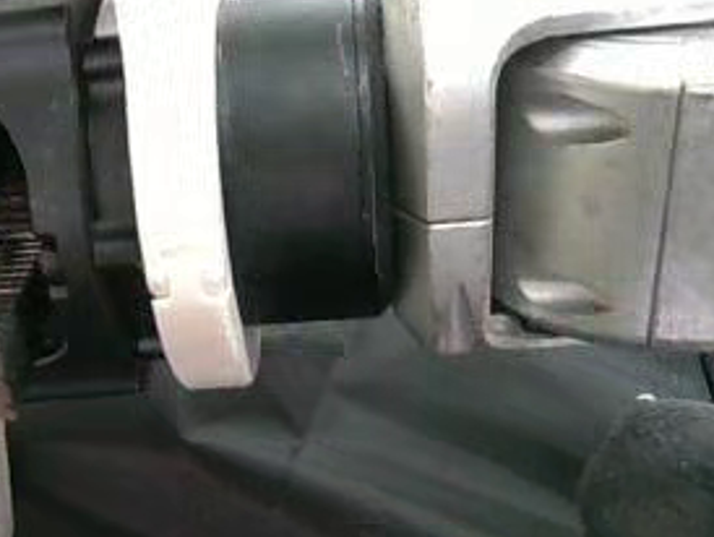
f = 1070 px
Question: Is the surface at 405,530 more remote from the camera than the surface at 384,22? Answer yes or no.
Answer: yes

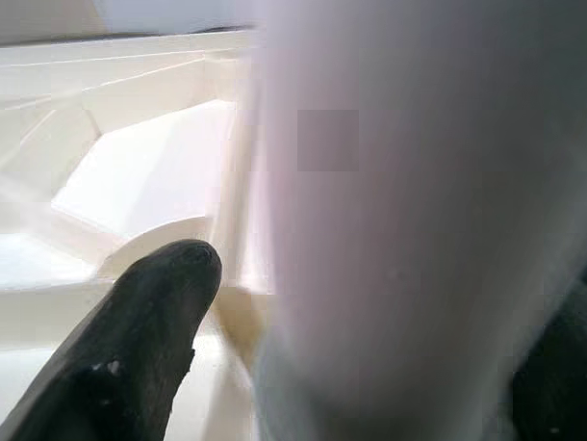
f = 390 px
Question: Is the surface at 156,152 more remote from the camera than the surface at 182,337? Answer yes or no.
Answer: yes

